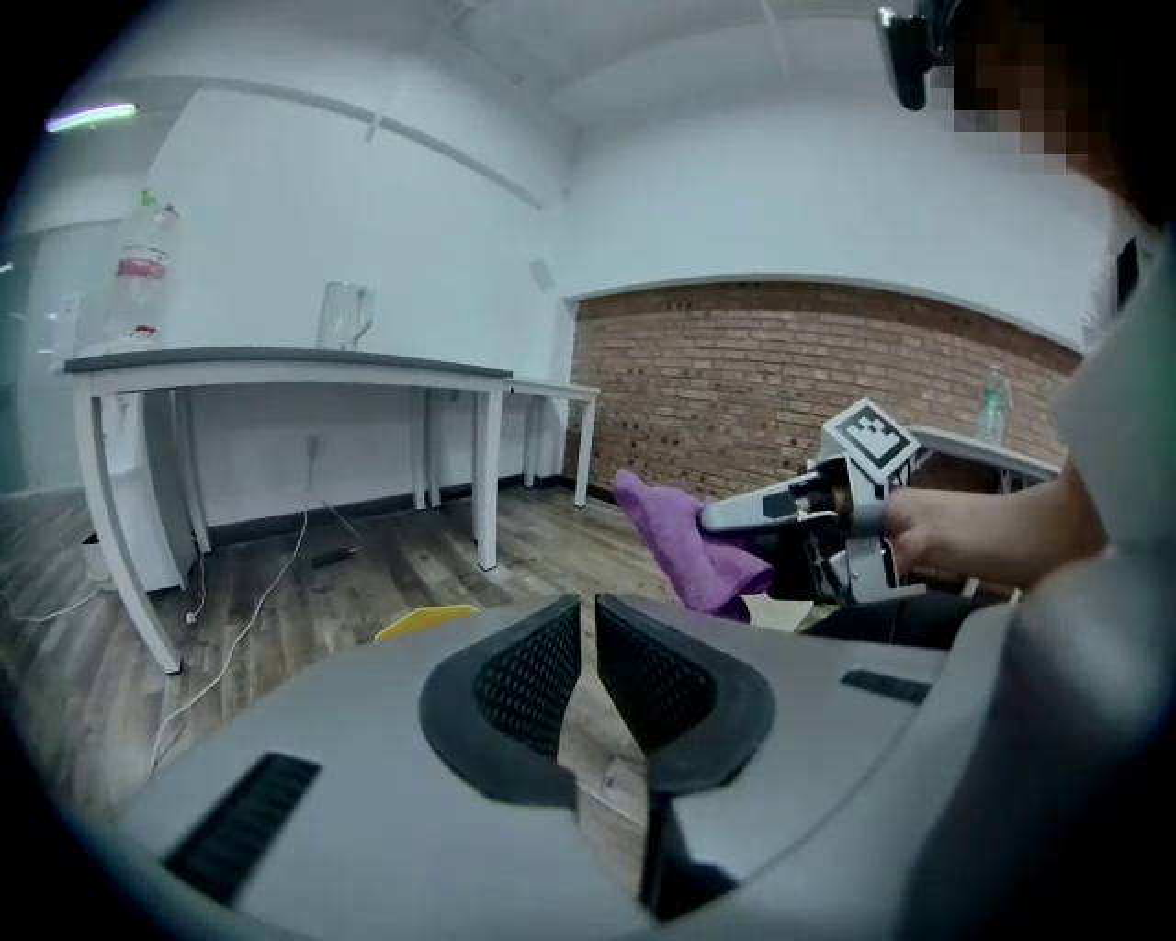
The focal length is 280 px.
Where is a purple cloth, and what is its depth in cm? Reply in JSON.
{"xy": [708, 570], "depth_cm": 18.8}
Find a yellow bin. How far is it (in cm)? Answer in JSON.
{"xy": [423, 618], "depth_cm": 40.7}
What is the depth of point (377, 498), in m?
1.240
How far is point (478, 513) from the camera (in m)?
0.972
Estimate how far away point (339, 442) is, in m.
1.037
